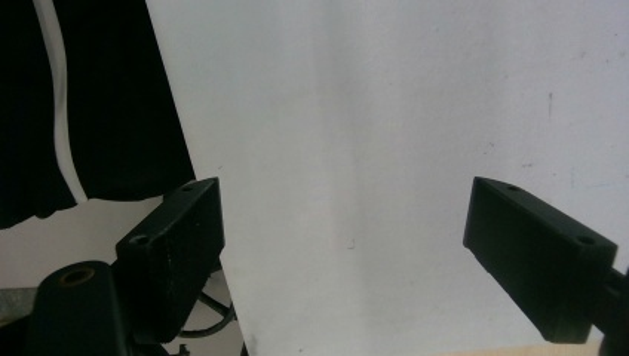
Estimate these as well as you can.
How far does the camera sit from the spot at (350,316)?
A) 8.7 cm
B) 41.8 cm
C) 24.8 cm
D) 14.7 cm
C
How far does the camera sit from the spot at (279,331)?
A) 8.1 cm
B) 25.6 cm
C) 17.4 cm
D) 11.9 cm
B
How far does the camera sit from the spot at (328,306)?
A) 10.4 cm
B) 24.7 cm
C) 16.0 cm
B
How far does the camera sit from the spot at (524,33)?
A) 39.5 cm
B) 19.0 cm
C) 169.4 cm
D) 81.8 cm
B
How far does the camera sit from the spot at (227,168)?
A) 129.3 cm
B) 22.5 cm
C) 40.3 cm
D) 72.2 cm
B
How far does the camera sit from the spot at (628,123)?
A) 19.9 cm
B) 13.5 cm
A
